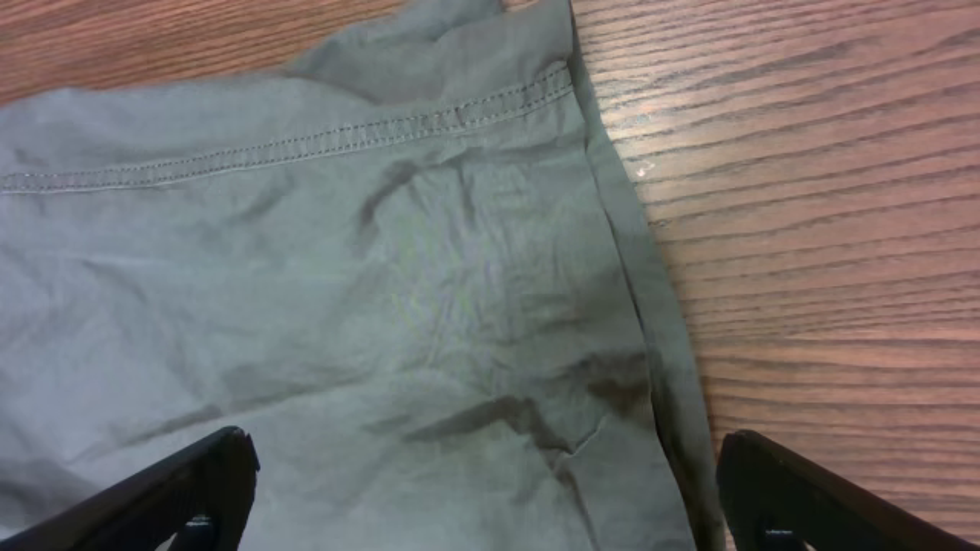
What's the sideways correction so the jaws line up with the cloth at (331, 260) in meters? Positive means right.
Answer: -0.08
how far ahead along the gripper direction is the cloth at (331, 260)
I need it in meters.
Answer: 0.16
